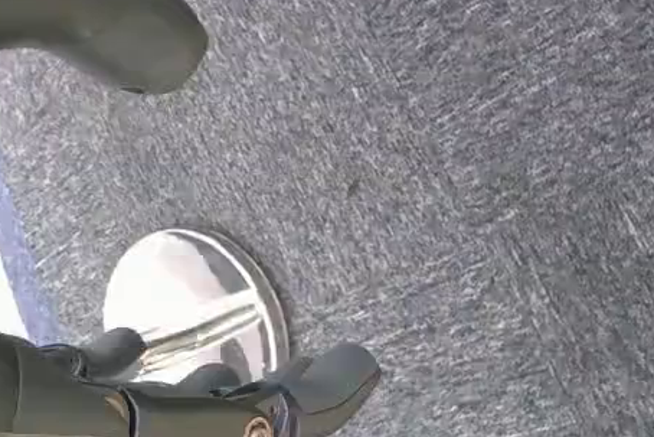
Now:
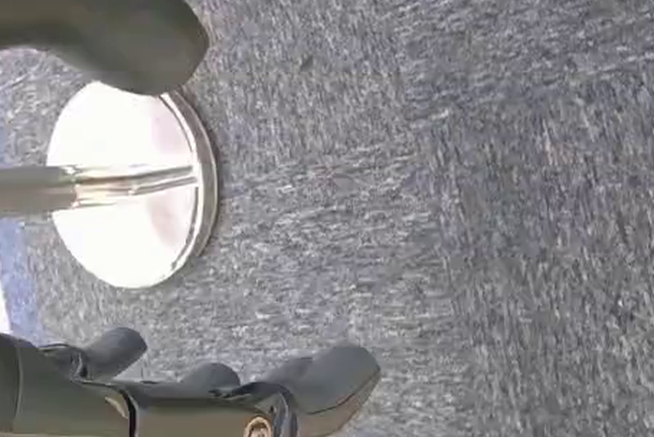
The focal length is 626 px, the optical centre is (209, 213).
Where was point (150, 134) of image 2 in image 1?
[206, 283]
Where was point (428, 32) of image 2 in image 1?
[473, 138]
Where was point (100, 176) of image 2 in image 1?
[163, 336]
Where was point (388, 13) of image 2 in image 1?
[426, 127]
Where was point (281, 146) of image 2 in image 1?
[344, 273]
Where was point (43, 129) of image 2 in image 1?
[94, 292]
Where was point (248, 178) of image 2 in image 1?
[316, 311]
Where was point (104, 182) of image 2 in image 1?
[168, 341]
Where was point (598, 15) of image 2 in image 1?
[648, 92]
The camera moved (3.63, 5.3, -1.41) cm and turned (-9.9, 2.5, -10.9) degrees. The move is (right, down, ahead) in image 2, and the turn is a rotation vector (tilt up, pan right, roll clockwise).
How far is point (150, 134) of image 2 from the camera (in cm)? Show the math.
Match in image 1: (206, 283)
Lens distortion: small
Corrected for the turn = (206, 283) rotated by (9.9, -2.5, 10.9) degrees = (176, 171)
Disparity in y = 171 - 134 = 37 px
Pixels from centre = 171 - 213 = -42 px
Depth = (focal length × move down - pixels from centre × move ahead) / disparity = (626 × 5.3 - (-42) × (-1.41)) / 37 = (3317.8 - 59.22) / 37 = 3258.58 / 37 = 88.1 cm
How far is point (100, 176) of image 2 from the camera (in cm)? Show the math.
Match in image 1: (163, 336)
Lens distortion: small
Corrected for the turn = (163, 336) rotated by (9.9, -2.5, 10.9) degrees = (125, 214)
Disparity in y = 214 - 176 = 38 px
Pixels from centre = 214 - 213 = 1 px
Depth = (focal length × move down - pixels from centre × move ahead) / disparity = (626 × 5.3 - 1 × (-1.41)) / 38 = (3317.8 - (-1.41)) / 38 = 3319.21 / 38 = 87.3 cm
